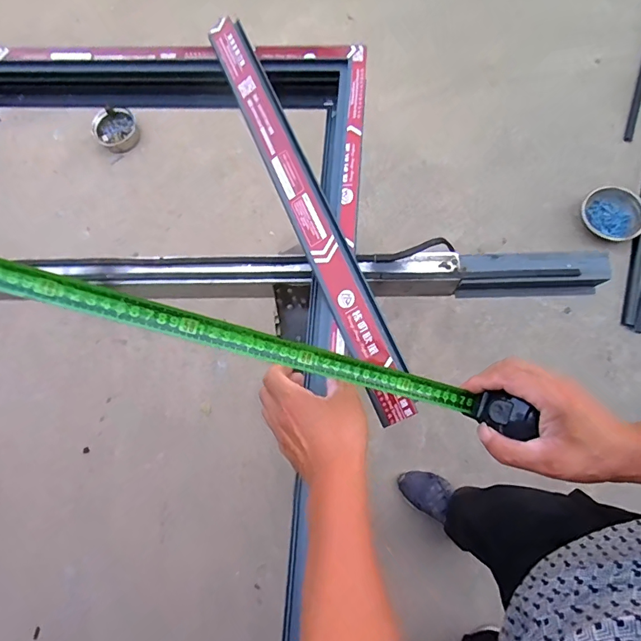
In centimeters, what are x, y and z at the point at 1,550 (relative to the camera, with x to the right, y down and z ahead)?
(-90.7, 65.3, 125.1)

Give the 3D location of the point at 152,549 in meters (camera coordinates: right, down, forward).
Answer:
(-0.477, 0.650, 1.249)

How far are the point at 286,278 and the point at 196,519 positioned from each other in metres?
0.932

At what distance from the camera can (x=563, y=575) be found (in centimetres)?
40.9

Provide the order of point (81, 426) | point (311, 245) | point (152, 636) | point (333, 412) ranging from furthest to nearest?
point (81, 426)
point (152, 636)
point (311, 245)
point (333, 412)

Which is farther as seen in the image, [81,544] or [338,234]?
[81,544]

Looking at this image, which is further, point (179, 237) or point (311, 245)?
point (179, 237)

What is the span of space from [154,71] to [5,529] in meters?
1.305

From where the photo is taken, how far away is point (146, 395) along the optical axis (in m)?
1.338

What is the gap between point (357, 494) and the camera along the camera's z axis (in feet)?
1.244

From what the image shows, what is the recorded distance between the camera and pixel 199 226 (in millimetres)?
1567

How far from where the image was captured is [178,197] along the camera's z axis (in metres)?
1.550

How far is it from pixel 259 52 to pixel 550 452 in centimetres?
68.1

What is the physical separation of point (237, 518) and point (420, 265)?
978 mm

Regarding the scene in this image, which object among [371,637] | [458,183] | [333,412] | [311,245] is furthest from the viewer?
[458,183]

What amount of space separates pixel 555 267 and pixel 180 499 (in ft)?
3.798

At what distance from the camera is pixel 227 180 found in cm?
155.4

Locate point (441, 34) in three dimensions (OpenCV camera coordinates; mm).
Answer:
(423, -1000, 1539)

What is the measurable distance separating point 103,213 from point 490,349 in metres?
1.387

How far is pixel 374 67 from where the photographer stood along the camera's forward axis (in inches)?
61.47

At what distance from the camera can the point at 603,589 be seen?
0.356 metres

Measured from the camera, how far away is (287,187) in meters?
0.605
